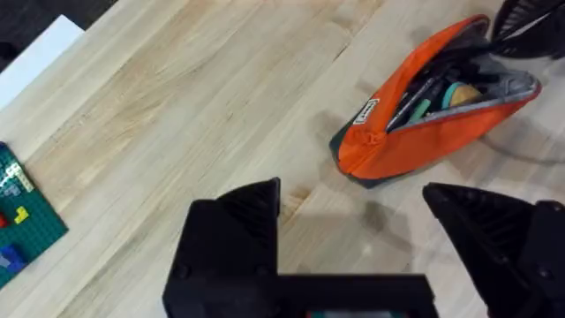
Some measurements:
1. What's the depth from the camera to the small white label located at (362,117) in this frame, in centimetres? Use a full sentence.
Measured from the camera, the small white label located at (362,117) is 37 cm away.
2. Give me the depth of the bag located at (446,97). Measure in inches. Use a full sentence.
The z-distance from the camera to the bag located at (446,97) is 15 in.
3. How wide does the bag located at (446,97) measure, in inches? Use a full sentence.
A grasp on the bag located at (446,97) requires a jaw opening of about 4 in.
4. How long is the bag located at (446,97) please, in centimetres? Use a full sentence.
The overall length of the bag located at (446,97) works out to 23 cm.
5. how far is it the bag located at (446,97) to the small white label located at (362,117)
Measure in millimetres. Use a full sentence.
The bag located at (446,97) and the small white label located at (362,117) sit about 110 mm from each other.
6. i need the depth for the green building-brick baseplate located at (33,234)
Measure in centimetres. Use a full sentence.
The green building-brick baseplate located at (33,234) appears at a camera distance of 40 cm.
